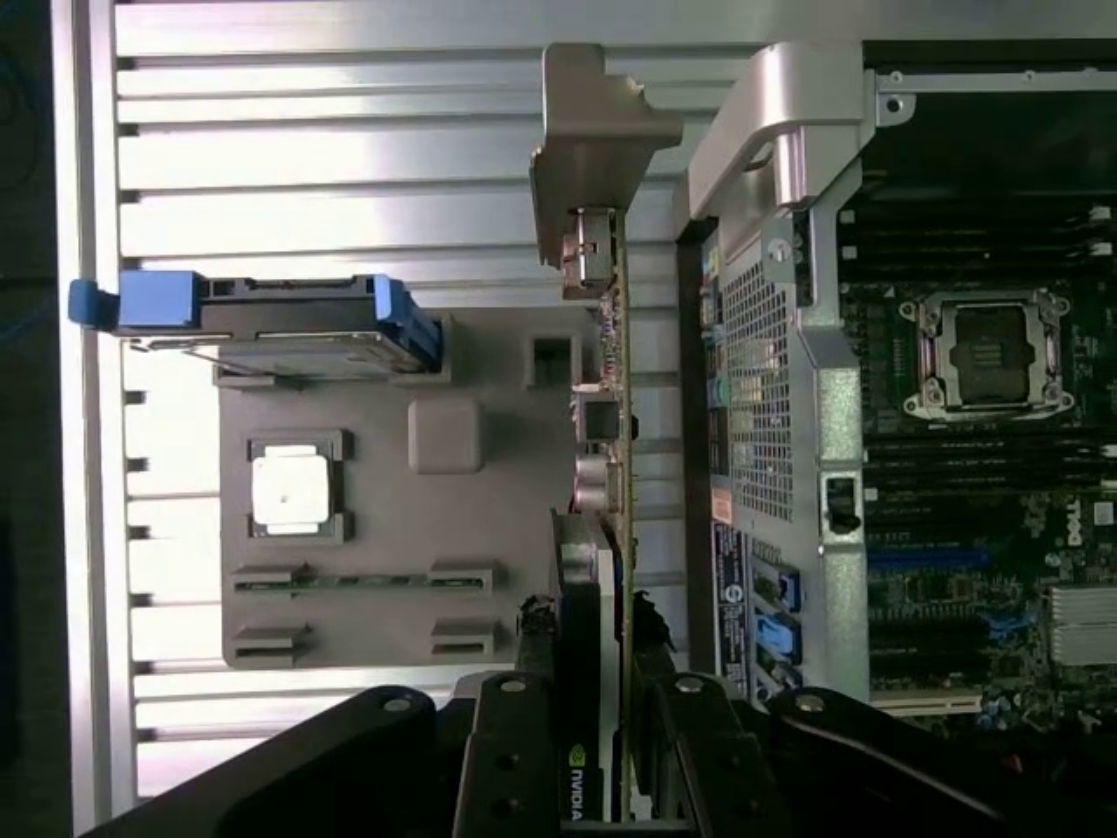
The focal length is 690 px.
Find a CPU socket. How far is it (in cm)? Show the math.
Pixel: (990, 358)
Edges: (919, 359), (1060, 352)
Apparent span = sqrt((1060 - 919)^2 + (359 - 352)^2) = 141 px
True span: about 8.5 cm
Depth = focal length * true span / apparent span = 690 * 8.5 / 141 = 41.6 cm
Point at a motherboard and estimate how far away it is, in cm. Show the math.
Pixel: (979, 304)
Edges: (976, 199), (986, 729)
Apparent span = sqrt((986 - 976)^2 + (729 - 199)^2) = 530 px
True span: about 30.8 cm
Depth = focal length * true span / apparent span = 690 * 30.8 / 530 = 40.1 cm
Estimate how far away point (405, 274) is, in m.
0.412
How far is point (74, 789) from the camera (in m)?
0.405
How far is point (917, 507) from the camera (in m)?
0.397
